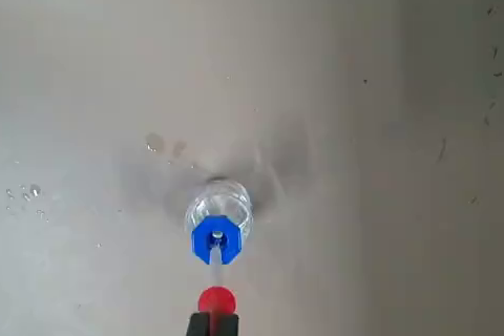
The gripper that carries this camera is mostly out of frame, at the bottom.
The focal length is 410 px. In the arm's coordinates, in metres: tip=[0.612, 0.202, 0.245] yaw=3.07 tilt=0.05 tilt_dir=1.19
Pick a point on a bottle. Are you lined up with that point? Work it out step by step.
Bottle: at (217, 221)
Going straight down, the gripper lands at: (230, 237)
Error right in the image ≈ -0.009 m
Error up in the image ≈ 0.011 m
Image right, in the arm's axes = (cos(yaw), sin(yaw)) = (cos(3.07), sin(3.07)) = (-0.997, 0.072)
Image up, in the arm's axes = (-sin(yaw), cos(yaw)) = (-0.072, -0.997)
Move = error right · image right + error up · image up = -0.009 · (-0.997, 0.072) + 0.011 · (-0.072, -0.997) = (0.008, -0.012) m
Goal = tip + move = (0.612, 0.202) + (0.008, -0.012) = (0.620, 0.190) m
Length of the move = √(0.008² + (-0.012)²) = 0.014 m
Lined up (within 0.02 m)? 0.014 < 0.02, so yes
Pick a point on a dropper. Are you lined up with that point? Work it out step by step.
Dropper: at (216, 301)
Going straight down, the gripper lands at: (230, 237)
Error right in the image ≈ -0.001 m
Error up in the image ≈ 0.008 m, after correcting for the viewing angle (in raw pixels, the point is below the landing spot)
Image right, in the arm's axes = (cos(yaw), sin(yaw)) = (cos(3.07), sin(3.07)) = (-0.997, 0.072)
Image up, in the arm's axes = (-sin(yaw), cos(yaw)) = (-0.072, -0.997)
Move = error right · image right + error up · image up = -0.001 · (-0.997, 0.072) + 0.008 · (-0.072, -0.997) = (0.000, -0.008) m
Goal = tip + move = (0.612, 0.202) + (0.000, -0.008) = (0.612, 0.194) m
Length of the move = √(0.000² + (-0.008)²) = 0.008 m
Lined up (within 0.02 m)? 0.008 < 0.02, so yes
